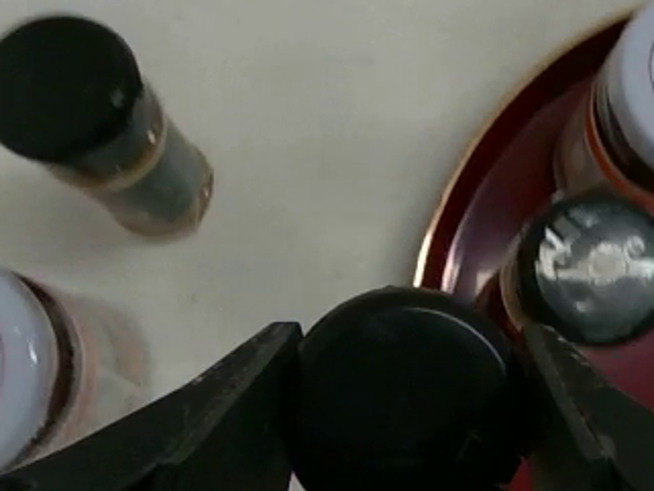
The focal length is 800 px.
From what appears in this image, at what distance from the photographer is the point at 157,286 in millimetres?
309

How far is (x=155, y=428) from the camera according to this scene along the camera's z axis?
3.80 inches

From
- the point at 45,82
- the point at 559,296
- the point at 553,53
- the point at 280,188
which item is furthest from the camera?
the point at 280,188

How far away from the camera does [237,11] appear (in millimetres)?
331

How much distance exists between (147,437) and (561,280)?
126mm

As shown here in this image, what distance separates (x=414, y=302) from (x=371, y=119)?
197 mm

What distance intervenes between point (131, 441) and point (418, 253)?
22.1 centimetres

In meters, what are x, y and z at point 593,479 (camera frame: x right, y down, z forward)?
(0.027, 0.024, 0.078)

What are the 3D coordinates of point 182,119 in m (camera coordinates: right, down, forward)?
(-0.056, -0.049, 0.322)

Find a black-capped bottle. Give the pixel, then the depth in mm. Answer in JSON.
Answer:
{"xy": [406, 439], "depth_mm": 126}

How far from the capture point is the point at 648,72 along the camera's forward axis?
0.696 ft

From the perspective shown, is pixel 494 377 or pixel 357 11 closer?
pixel 494 377

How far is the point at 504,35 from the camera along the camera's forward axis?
322 mm

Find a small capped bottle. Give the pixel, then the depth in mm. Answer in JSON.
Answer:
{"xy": [597, 267], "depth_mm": 191}

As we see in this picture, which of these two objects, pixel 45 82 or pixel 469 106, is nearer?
pixel 45 82

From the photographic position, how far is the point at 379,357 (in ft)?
0.42

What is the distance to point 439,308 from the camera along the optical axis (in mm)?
128

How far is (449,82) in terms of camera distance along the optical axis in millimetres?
319

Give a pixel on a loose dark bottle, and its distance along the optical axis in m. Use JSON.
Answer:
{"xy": [64, 92], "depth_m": 0.214}

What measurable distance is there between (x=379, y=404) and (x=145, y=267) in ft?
0.65
